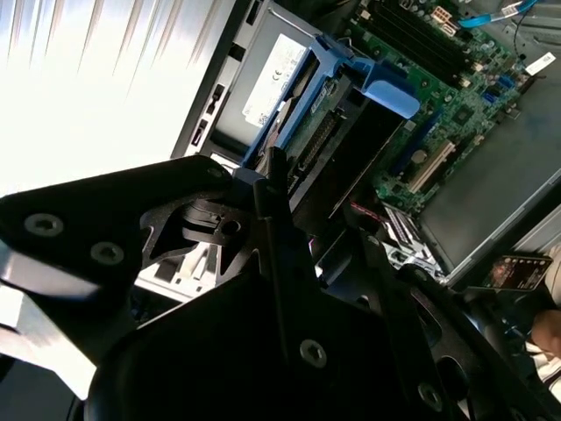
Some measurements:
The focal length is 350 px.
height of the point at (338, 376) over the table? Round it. 10 in.
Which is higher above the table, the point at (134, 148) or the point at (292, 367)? The point at (292, 367).
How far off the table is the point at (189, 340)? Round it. 10 in.
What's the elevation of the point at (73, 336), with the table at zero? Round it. 10 in.
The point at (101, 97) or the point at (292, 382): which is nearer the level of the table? The point at (101, 97).
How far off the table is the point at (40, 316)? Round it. 10 in.
